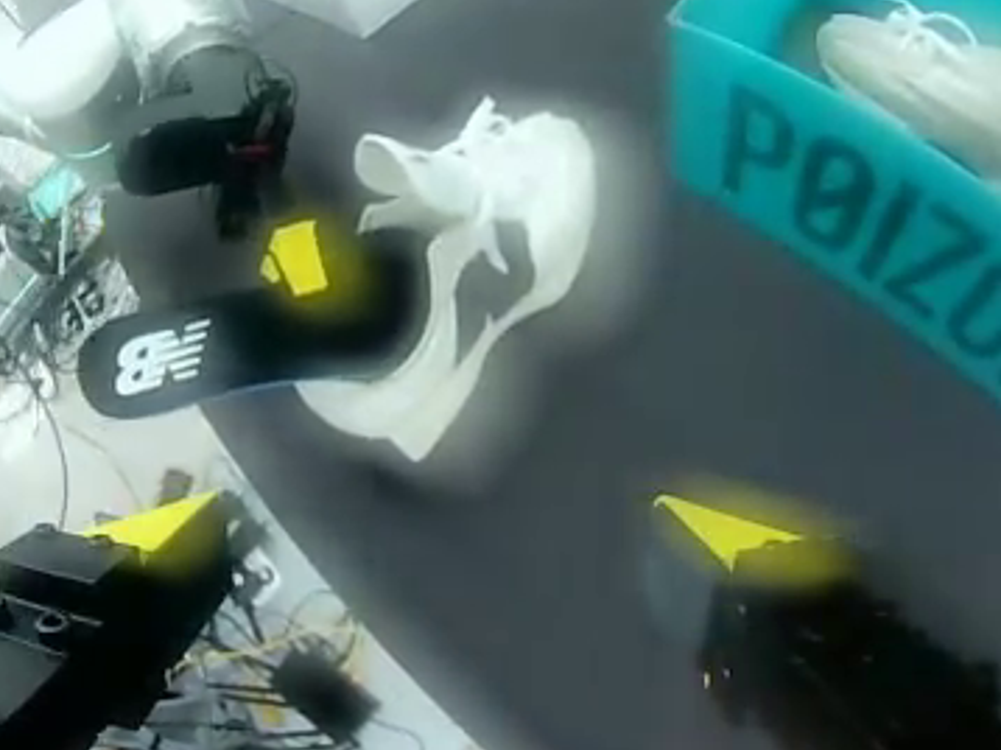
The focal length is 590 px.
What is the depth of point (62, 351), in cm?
172.2
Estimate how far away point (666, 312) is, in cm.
39.7
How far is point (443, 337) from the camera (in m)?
0.35
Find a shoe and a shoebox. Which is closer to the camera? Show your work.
Shoe: at (515, 180), depth ≈ 39.4 cm
Shoebox: at (876, 188), depth ≈ 27.2 cm
Comparison: 27.2 < 39.4
Closer to the camera: shoebox
